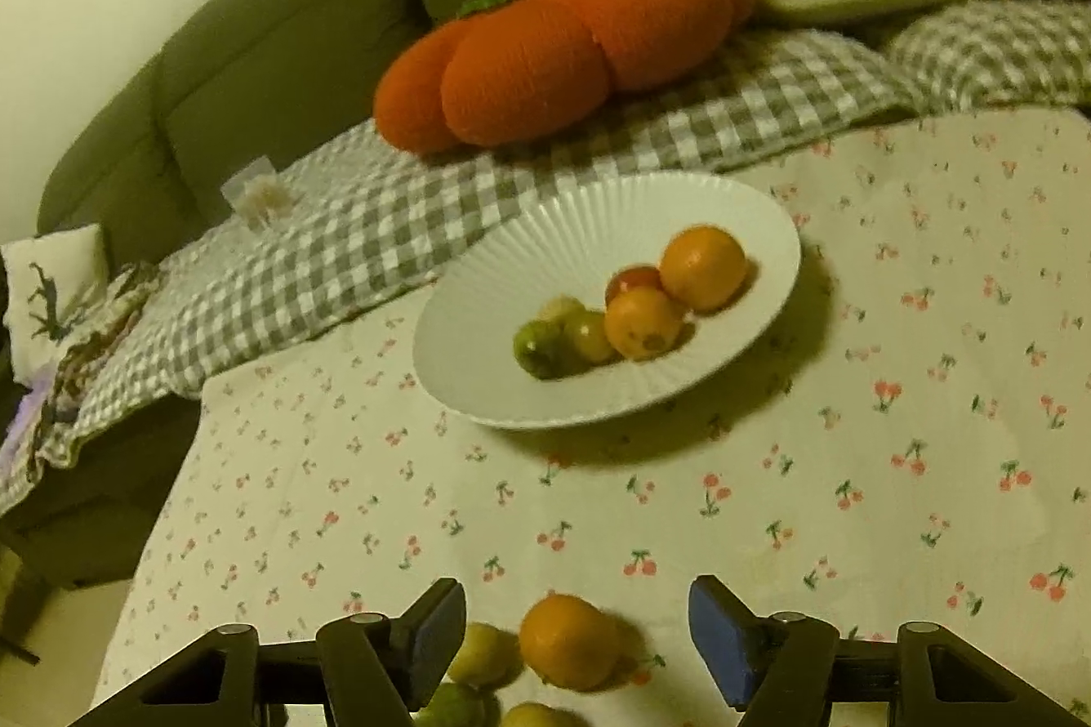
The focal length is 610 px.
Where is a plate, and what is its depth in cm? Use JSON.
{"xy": [570, 242], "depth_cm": 36.9}
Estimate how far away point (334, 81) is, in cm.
80.4
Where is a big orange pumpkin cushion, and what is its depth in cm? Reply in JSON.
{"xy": [525, 69], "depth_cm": 36.6}
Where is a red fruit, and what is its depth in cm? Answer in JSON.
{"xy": [639, 275], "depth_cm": 29.8}
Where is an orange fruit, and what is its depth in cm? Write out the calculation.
Pixel: (701, 268)
Edges: (669, 244), (738, 290)
Apparent size = sqrt((738 - 669)^2 + (290 - 244)^2) = 83 px
True size ≈ 4.0 cm
Depth = focal length * true size / apparent size = 610 * 4.0 / 83 = 29.4 cm
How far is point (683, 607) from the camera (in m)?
0.217
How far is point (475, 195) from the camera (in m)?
0.438
